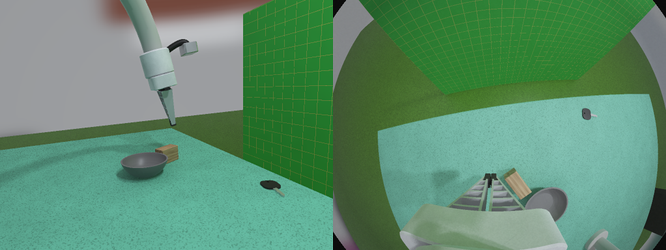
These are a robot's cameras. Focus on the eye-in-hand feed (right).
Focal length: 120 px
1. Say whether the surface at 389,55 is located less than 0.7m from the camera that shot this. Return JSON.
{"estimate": false}
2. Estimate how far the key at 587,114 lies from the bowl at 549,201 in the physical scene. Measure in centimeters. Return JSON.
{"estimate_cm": 22}
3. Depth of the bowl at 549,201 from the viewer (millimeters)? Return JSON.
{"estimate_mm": 210}
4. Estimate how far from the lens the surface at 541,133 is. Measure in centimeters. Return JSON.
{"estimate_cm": 24}
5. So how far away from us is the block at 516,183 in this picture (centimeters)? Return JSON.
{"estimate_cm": 19}
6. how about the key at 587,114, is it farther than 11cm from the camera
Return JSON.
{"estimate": true}
